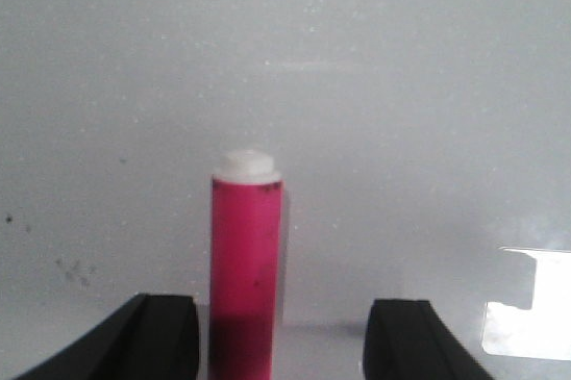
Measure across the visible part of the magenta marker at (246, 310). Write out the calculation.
Physical size ≈ 1.5 cm
Edge pixels: (210, 310), (274, 311)
Size in pixels = √((274 - 210)² + (311 - 310)²) = 64 px
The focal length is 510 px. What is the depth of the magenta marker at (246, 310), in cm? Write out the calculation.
Depth = focal length · physical size / size in pixels = 510 · 1.5 / 64 = 12.0 cm
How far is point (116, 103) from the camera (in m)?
0.115
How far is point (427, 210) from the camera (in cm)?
11.5
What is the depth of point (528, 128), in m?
0.109
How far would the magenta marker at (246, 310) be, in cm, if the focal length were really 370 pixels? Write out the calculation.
Depth = focal length · physical size / size in pixels = 370 · 1.5 / 64 = 8.7 cm
